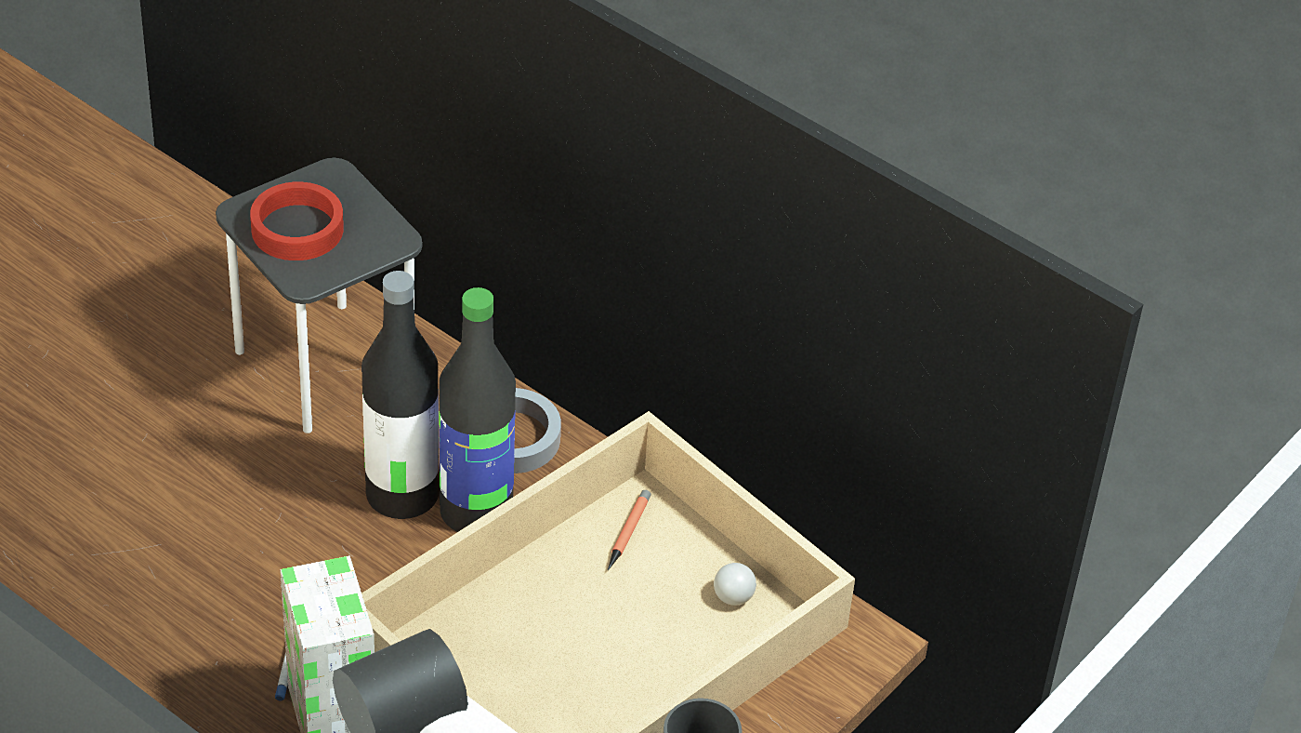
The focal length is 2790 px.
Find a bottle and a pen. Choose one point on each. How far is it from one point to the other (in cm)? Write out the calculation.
Bottle: pixel (476, 420), depth: about 275.1 cm
Pen: pixel (629, 526), depth: about 287.2 cm
Offset in the image plane: about 18.7 cm
Depth offset = 287.2 - 275.1 = 12.1 cm
Distance = sqrt(offset in the image plane^2 + depth offset^2) = sqrt(18.7^2 + 12.1^2) = 22.3 cm
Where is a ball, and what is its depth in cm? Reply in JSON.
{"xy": [734, 583], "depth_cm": 278.9}
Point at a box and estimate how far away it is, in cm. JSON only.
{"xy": [321, 637], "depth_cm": 254.1}
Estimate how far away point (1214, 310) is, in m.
4.263
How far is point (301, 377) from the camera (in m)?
2.903
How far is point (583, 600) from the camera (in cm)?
281.3
